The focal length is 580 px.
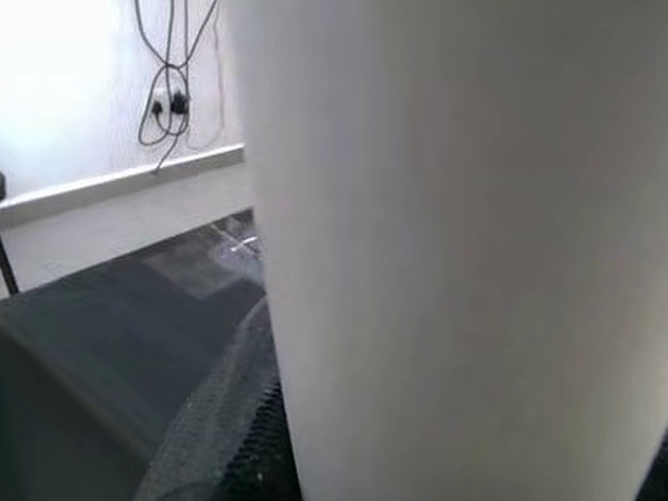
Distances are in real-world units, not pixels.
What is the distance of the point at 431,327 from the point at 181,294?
39.7cm

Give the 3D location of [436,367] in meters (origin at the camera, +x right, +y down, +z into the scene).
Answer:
(0.010, 0.012, 0.057)

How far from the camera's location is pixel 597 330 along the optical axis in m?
0.054

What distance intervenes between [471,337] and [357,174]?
0.76 inches

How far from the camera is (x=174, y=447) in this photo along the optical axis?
0.064 metres

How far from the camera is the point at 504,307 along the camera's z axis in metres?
0.054

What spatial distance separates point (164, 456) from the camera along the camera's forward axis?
0.210 feet

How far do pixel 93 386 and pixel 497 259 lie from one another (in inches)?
14.06

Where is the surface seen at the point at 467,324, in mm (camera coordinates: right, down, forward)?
(13, 7, 56)

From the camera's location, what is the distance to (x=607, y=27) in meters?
0.045

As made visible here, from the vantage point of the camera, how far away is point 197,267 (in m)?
0.464

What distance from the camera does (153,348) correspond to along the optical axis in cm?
38.7

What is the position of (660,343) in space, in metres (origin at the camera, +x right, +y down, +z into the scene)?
(0.033, 0.009, 0.056)

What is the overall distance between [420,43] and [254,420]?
0.137 feet

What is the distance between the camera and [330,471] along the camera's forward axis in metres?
0.060

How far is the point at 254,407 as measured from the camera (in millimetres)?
65
